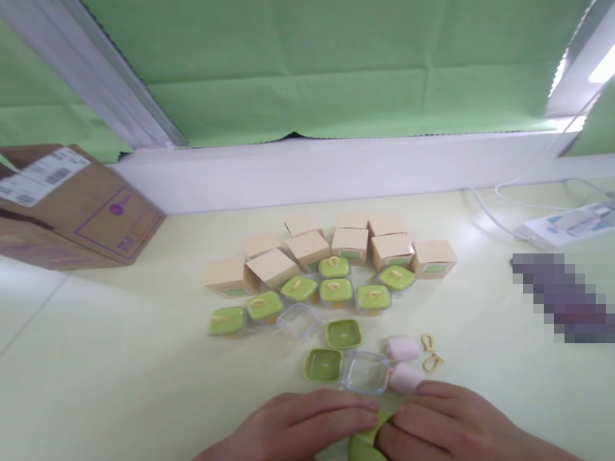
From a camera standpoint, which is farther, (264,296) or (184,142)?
(184,142)

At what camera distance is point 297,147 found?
1.531 ft

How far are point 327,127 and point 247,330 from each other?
1.507ft

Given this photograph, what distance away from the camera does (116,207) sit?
1.597 feet

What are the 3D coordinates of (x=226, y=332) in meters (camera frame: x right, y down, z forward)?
(-0.099, 0.168, 0.304)

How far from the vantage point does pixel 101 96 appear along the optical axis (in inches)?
17.91

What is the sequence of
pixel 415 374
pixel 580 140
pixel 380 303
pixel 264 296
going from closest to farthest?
1. pixel 415 374
2. pixel 380 303
3. pixel 264 296
4. pixel 580 140

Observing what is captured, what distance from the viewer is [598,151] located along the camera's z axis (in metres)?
0.407

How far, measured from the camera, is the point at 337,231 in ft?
1.223

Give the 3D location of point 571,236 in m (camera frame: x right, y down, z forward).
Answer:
(0.431, 0.010, 0.330)

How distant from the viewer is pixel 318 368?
0.273 metres

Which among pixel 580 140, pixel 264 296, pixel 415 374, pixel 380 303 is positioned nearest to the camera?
pixel 415 374

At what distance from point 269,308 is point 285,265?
7.6cm

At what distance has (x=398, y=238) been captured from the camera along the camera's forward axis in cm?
34.0

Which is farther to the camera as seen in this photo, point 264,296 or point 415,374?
point 264,296

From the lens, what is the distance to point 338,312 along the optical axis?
1.055ft

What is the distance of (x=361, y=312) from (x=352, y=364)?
0.266 feet

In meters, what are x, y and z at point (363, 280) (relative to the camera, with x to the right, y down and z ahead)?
(0.089, 0.106, 0.367)

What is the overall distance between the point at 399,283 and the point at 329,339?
134 mm

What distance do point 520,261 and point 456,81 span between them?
448 mm

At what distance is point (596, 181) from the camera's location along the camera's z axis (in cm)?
42.6

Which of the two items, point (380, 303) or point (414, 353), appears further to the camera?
point (380, 303)

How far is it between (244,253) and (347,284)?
0.539ft
